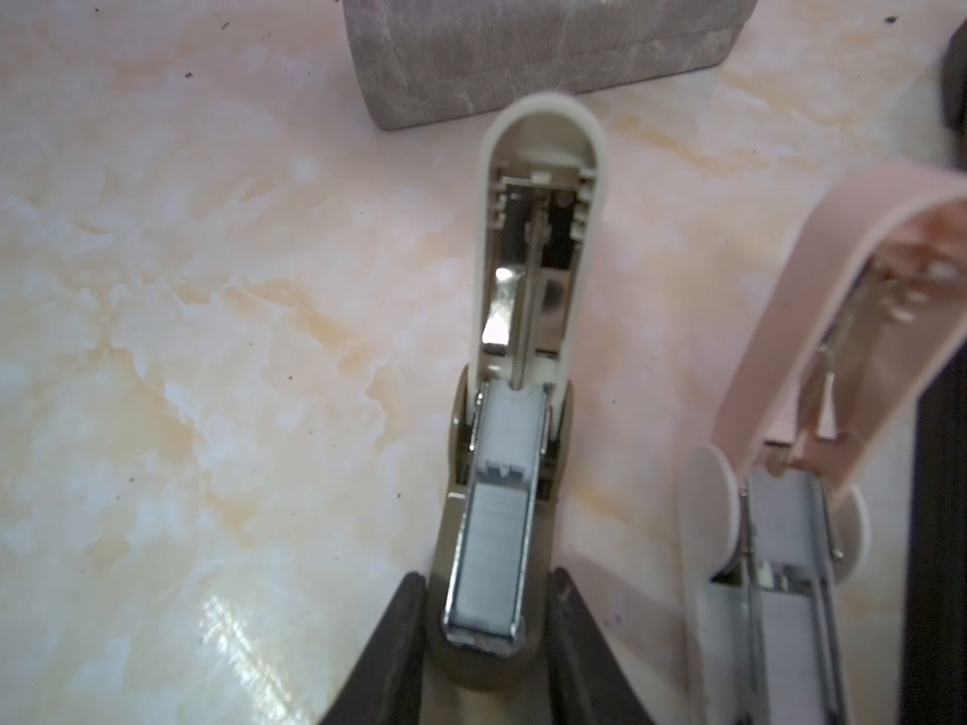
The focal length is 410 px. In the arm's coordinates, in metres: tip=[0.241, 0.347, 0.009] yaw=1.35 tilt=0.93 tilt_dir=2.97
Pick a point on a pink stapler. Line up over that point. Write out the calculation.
Pink stapler: pixel (848, 376)
Spot straight below the gripper: (478, 594)
Gap right in the image ≈ 0.072 m
Gap up in the image ≈ 0.035 m
Image right, in the arm's axes = (cos(yaw), sin(yaw)) = (cos(1.35), sin(1.35)) = (0.219, 0.976)
Image up, in the arm's axes = (-sin(yaw), cos(yaw)) = (-0.976, 0.219)
Move = gap right × image right + gap up × image up = 0.072 × (0.219, 0.976) + 0.035 × (-0.976, 0.219) = (-0.018, 0.078) m
New position = tip + move = (0.241, 0.347) + (-0.018, 0.078) = (0.223, 0.425) m
Length of the move = √((-0.018)² + 0.078²) = 0.080 m
Lined up before the move (within 0.02 m)? 0.080 ≥ 0.02, so no
